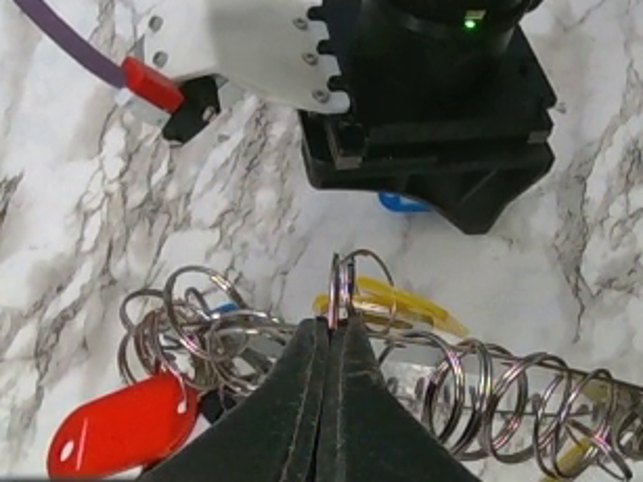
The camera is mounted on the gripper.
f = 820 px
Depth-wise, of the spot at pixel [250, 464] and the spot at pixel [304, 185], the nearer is the spot at pixel [250, 464].
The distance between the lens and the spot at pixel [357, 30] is 301 millimeters.
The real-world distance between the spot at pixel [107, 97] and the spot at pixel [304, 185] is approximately 135 millimeters.
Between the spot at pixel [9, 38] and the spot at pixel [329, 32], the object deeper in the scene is the spot at pixel [9, 38].
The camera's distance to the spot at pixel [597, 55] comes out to 436 millimeters.
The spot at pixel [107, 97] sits 483 millimeters from the camera.
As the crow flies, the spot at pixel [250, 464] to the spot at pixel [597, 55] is 405 millimeters.
